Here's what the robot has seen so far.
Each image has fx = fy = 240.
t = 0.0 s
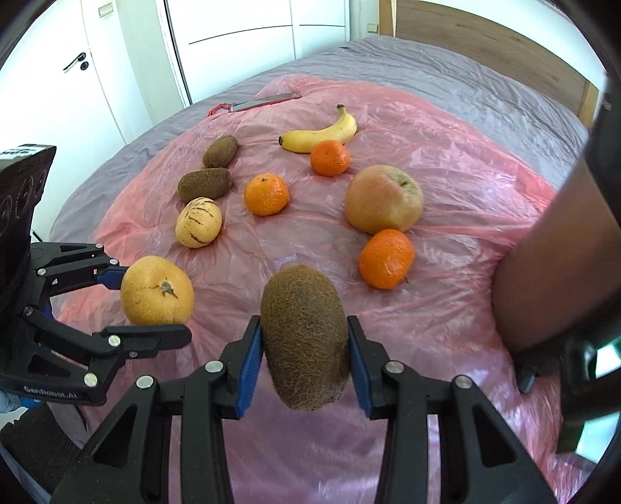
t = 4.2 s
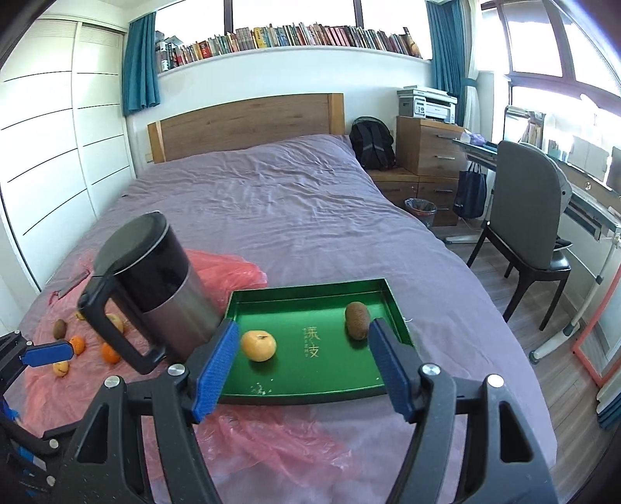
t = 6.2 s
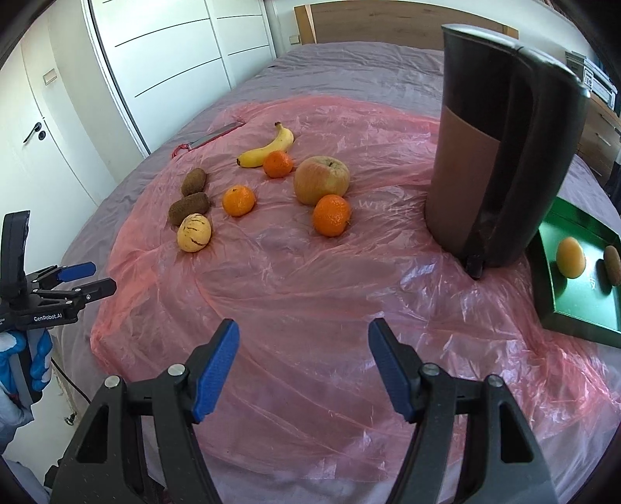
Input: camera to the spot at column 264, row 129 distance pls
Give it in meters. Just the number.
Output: 0.445
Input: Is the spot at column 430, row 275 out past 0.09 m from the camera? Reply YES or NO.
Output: YES
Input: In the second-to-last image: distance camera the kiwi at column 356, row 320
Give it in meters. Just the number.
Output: 0.366
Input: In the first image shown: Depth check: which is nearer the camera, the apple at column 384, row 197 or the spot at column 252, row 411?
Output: spot at column 252, row 411
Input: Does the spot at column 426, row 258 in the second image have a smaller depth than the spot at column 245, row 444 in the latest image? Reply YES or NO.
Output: NO
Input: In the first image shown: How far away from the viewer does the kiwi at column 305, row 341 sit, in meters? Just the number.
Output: 0.096
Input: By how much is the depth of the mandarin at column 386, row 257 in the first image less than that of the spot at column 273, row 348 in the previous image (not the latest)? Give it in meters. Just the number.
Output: 0.160
